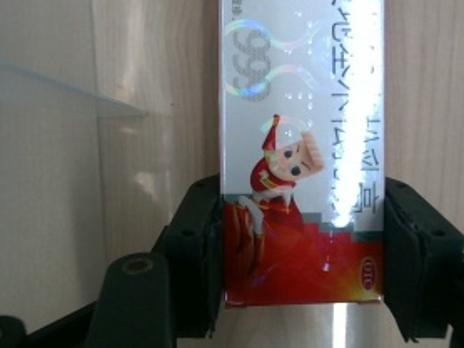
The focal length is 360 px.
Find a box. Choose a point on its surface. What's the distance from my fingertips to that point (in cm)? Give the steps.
Where the fingertips would meet: at (295, 201), depth: about 11.2 cm
Box: at (302, 39), depth: about 8.6 cm
Ahead = object depth - fingertip depth = 8.6 - 11.2 = -2.6 cm
Right of the fingertips: about 0.0 cm
Down from the fingertips: about -4.0 cm
Straight-line distance = sqrt(ahead^2 + right^2 + down^2) = sqrt((-2.6)^2 + 0.0^2 + (-4.0)^2) = 4.8 cm
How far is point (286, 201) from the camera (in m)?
0.088
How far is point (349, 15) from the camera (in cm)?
8.6
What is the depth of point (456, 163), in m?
0.125
